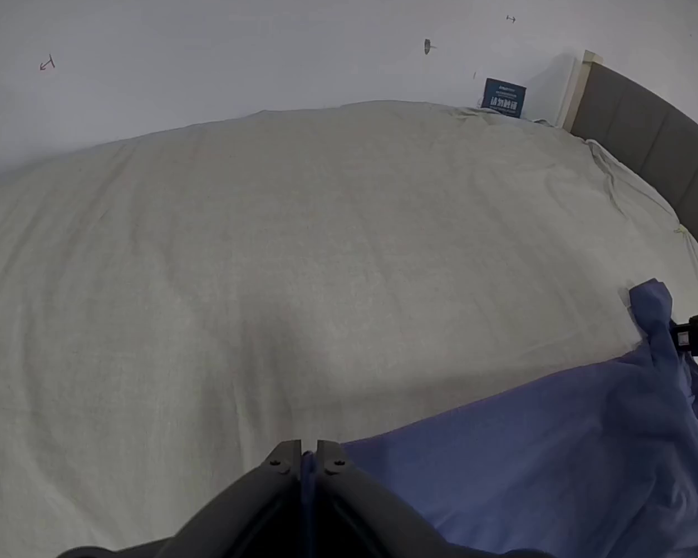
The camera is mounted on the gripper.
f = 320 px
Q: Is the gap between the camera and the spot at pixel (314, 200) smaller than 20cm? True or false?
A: false
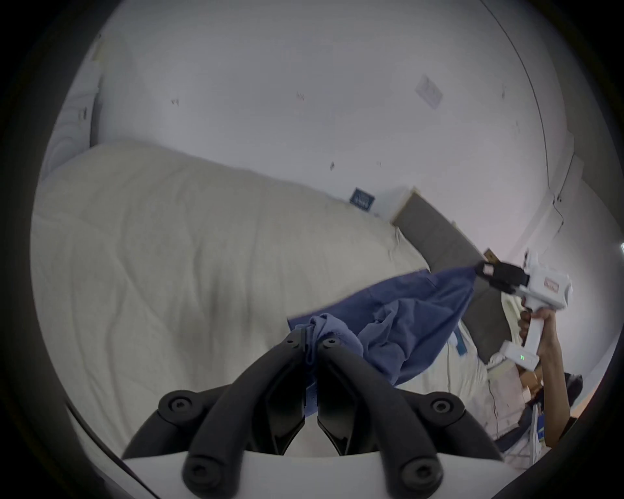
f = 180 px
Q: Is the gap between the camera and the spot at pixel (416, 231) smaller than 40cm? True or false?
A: false
